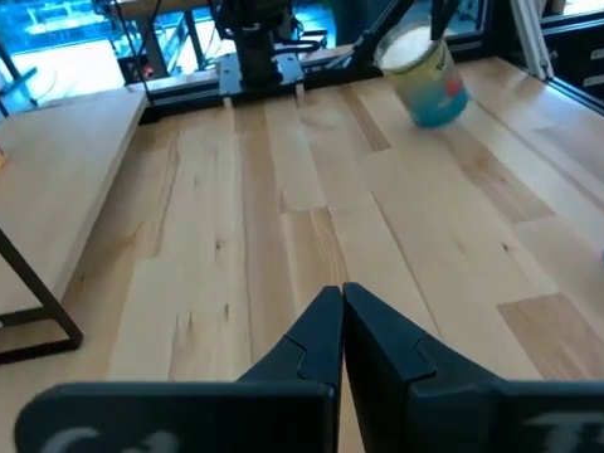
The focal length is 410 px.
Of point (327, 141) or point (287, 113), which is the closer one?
point (327, 141)

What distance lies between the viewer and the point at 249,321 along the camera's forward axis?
0.290 meters

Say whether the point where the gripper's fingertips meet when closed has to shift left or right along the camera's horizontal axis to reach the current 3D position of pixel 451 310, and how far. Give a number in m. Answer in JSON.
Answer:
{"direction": "right", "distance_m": 0.091}

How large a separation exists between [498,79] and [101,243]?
542 millimetres

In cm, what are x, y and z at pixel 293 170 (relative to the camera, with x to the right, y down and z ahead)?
(-0.9, -6.0, 44.2)

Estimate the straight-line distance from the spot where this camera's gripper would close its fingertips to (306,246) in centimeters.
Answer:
23.6

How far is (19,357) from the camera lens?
289 millimetres

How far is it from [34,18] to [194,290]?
157.14 inches

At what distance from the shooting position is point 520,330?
0.258 metres

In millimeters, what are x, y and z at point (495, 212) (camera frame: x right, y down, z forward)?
(165, -12, 348)

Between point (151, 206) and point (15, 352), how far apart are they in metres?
0.180

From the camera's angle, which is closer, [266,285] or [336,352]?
[336,352]

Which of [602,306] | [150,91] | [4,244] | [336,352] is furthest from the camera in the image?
[150,91]

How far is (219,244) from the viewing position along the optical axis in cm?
36.1

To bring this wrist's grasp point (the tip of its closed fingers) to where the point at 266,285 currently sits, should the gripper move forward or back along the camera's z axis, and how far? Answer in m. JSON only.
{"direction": "forward", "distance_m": 0.206}

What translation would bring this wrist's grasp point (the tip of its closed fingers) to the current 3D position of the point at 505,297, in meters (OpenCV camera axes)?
(0.129, 0.029, 0.169)

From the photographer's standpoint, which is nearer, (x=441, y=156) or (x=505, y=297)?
(x=505, y=297)

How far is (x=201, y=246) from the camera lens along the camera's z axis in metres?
0.363

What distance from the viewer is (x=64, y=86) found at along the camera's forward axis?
3.135 metres

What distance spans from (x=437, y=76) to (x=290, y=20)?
271 millimetres

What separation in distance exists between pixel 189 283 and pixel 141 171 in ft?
0.716

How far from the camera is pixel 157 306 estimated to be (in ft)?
1.023

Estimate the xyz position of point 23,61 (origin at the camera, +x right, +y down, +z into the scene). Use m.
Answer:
(-2.521, -1.496, 3.657)

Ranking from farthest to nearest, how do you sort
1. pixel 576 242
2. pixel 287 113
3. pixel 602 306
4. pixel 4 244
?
pixel 287 113
pixel 576 242
pixel 602 306
pixel 4 244

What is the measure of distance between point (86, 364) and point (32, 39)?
4046 millimetres

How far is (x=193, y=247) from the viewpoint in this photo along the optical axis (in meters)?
0.362

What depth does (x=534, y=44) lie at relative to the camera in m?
0.554
